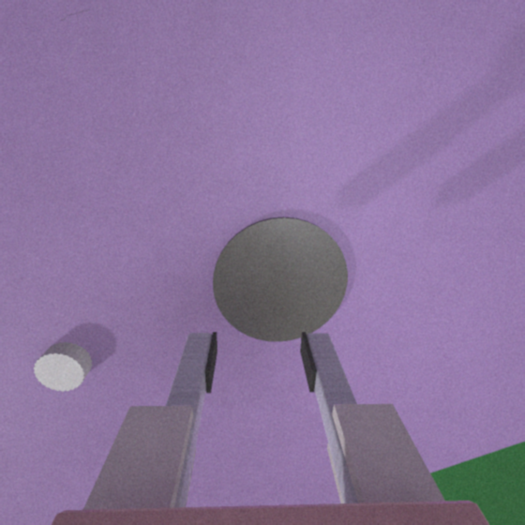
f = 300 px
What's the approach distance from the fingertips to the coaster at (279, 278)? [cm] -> 5.3 cm along the approach axis.
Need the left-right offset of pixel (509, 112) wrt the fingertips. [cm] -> Probably 16.2 cm right.
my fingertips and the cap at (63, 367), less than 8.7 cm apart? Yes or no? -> no
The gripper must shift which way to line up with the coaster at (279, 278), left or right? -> The answer is right.
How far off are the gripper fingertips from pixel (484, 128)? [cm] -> It measures 19.8 cm.
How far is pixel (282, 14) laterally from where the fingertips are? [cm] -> Estimate: 1.5 cm right.
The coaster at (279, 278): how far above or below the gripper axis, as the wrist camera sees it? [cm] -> Shift 1.5 cm up to line up.
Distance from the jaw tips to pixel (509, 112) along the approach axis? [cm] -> Approx. 6.4 cm.
